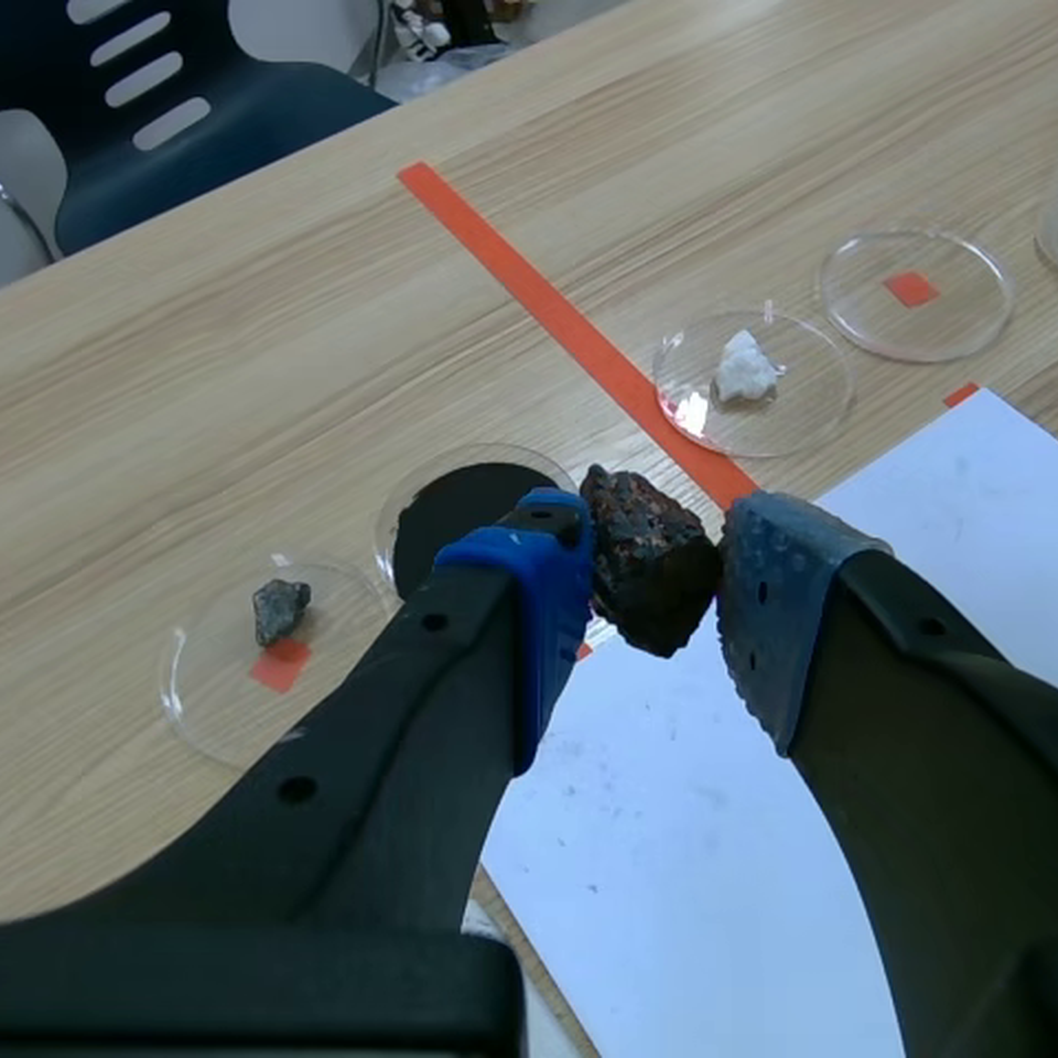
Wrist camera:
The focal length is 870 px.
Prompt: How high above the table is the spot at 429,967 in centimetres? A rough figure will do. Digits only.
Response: 25

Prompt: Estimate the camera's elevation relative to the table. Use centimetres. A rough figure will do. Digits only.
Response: 31

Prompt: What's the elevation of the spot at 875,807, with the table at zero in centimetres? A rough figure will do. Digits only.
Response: 20

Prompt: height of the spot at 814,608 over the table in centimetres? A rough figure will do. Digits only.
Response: 20

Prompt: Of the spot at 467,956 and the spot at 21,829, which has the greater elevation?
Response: spot at 467,956

